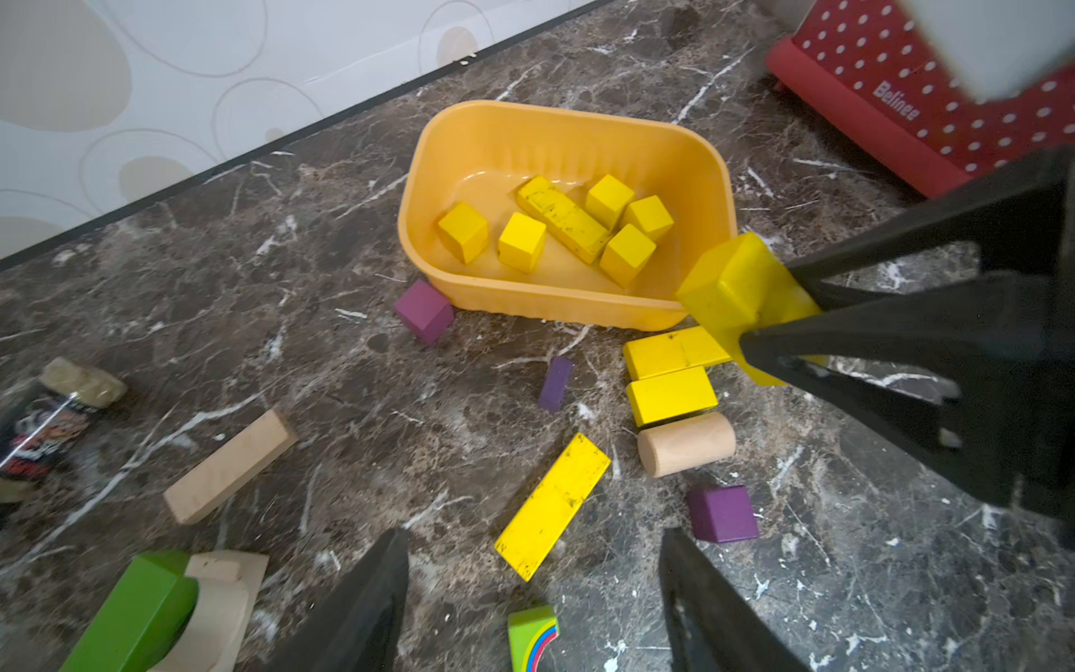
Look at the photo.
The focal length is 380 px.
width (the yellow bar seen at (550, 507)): 3 centimetres
